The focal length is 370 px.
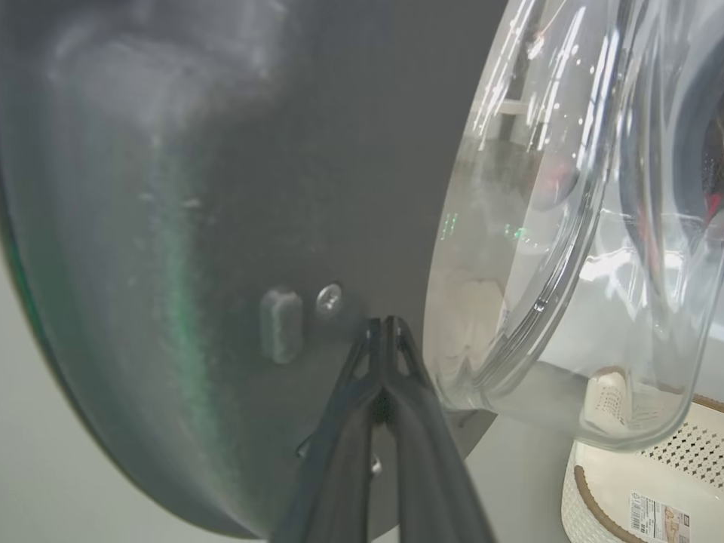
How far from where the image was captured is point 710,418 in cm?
43.9

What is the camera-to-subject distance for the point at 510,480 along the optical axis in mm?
472

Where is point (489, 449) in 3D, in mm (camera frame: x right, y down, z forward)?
(173, 245, 499)

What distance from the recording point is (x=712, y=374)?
42.8 cm

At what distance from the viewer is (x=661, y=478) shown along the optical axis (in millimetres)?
469

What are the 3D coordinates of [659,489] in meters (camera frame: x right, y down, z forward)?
(0.398, 0.294, 0.460)

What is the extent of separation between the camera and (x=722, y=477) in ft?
1.432

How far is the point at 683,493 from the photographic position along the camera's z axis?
45.2 cm

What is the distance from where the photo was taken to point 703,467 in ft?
1.490

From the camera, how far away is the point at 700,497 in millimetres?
444

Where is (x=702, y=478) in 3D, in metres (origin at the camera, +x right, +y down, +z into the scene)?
(0.458, 0.281, 0.453)

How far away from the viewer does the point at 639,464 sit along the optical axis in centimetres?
48.4
